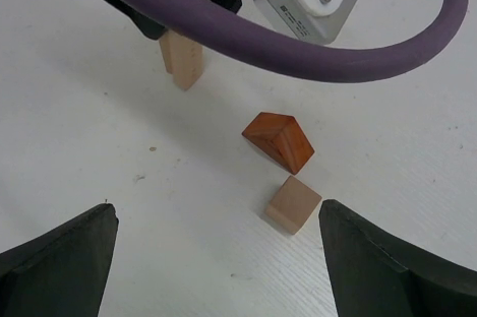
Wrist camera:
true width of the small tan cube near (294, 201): 30 millimeters
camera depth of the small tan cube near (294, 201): 300 millimeters
